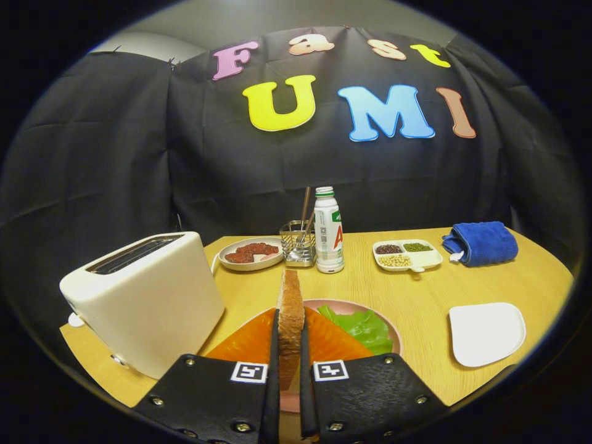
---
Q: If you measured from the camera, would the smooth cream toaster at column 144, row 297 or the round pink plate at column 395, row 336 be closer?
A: The smooth cream toaster
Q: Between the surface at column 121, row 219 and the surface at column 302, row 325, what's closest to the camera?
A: The surface at column 302, row 325
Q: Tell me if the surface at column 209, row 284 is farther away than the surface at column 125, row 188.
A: Nope
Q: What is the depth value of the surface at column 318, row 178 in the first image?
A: 70.5 centimetres
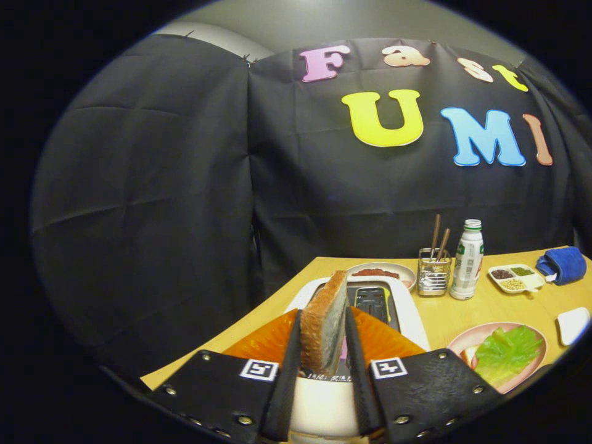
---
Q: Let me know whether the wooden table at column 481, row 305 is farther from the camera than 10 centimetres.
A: Yep
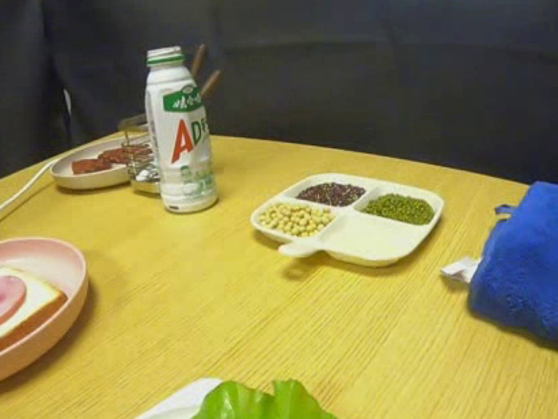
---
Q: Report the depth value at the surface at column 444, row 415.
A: 19.3 centimetres
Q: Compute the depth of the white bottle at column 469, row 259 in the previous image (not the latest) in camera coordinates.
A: 28.4 centimetres
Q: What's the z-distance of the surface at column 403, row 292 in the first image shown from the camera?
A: 30.8 centimetres
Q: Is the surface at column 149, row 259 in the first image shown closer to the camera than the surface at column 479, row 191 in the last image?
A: Yep
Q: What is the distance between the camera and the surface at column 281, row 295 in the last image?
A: 30.7 centimetres
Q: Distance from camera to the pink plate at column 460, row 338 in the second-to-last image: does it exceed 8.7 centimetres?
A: Yep
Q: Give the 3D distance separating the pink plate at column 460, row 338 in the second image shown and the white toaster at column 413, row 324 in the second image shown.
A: 20.2 centimetres
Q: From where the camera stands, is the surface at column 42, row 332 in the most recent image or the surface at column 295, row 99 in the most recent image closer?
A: The surface at column 42, row 332 in the most recent image
